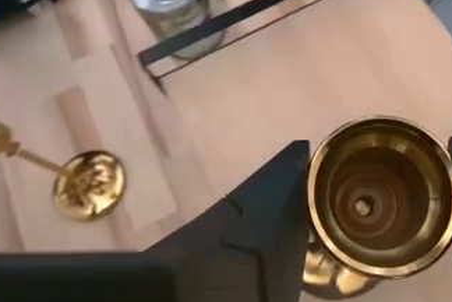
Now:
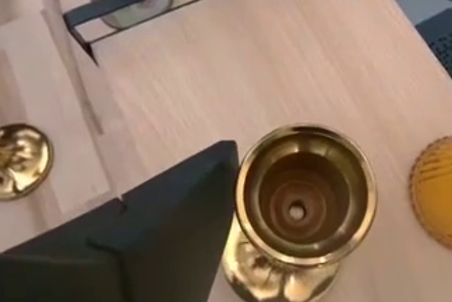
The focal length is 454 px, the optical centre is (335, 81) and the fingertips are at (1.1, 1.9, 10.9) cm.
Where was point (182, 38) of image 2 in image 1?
[242, 68]
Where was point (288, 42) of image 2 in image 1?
[340, 66]
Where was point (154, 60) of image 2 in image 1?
[217, 90]
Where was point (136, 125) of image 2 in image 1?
[203, 149]
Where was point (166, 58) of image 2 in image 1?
[228, 86]
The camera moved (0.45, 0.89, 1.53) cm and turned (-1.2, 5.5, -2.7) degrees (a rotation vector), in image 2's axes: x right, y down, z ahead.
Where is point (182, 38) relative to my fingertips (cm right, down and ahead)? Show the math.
Match in image 1: (242, 68)
Lens distortion: small, but the point shifts too little to triangulate reliably
Depth by eye ≈ 29.6 cm
Right of the camera = (x − centre x) × depth ÷ focal length = (182 − 335) × 29.6 ÷ 454 = -10.0 cm
Down from the camera = (y − centre y) × depth ÷ focal length = (38 − 81) × 29.6 ÷ 454 = -2.8 cm
Offset = (right, down, depth) − fingertips = (-10.0, -2.8, 29.6) − (1.1, 1.9, 10.9) = (-11.1, -4.7, 18.7) cm
Between the fingers? no
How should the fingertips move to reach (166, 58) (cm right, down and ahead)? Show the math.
Match in image 1: (228, 86)
Lens distortion: small
With the camera's turn undone = (228, 86) rotated by (1.2, -5.5, 2.7) degrees = (181, 70)
Parallax in x = 181 − 166 = 15 px
Pixels from centre = 181 − 335 = -154 px
Depth = (focal length × move right − pixels from centre × move ahead) ÷ parallax = (454 × 0.45 − (-154) × 1.53) ÷ 15 = (204.3 − (-235.62)) ÷ 15 = 439.92 ÷ 15 = 29.3 cm
Right of the camera = (x − centre x) × depth ÷ focal length = (166 − 335) × 29.3 ÷ 454 = -10.9 cm
Down from the camera = (y − centre y) × depth ÷ focal length = (58 − 81) × 29.3 ÷ 454 = -1.5 cm
Offset = (right, down, depth) − fingertips = (-10.9, -1.5, 29.3) − (1.1, 1.9, 10.9) = (-12.0, -3.4, 18.4) cm
Between the fingers? no
